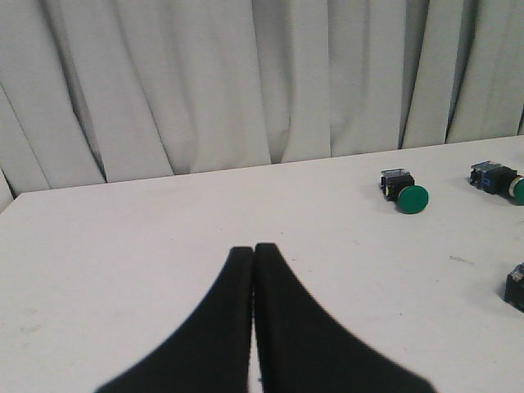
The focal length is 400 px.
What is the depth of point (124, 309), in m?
0.404
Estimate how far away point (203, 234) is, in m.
0.515
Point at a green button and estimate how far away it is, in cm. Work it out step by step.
Location: (413, 196)
Edges: (398, 199), (428, 199)
Apparent size = 428 − 398 = 30 px
Real size ≈ 3.6 cm
Distance = focal length × real size ÷ apparent size = 400 × 3.6 ÷ 30 = 48.0 cm
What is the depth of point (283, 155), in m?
0.679
